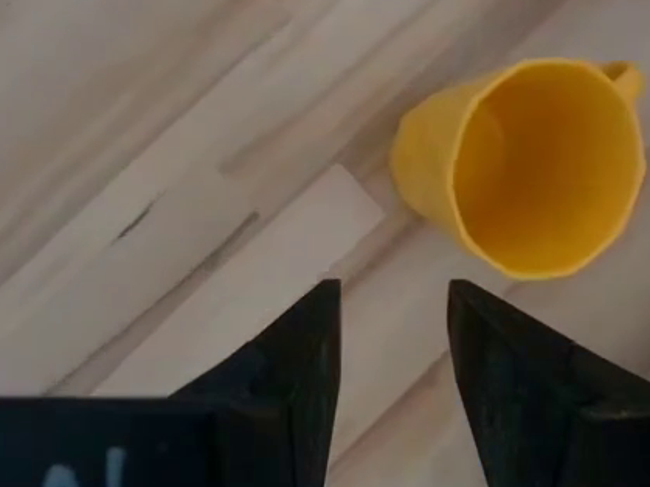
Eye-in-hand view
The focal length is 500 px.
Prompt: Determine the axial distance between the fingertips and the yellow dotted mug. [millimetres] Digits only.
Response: 177

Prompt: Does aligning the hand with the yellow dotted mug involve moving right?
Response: Yep.

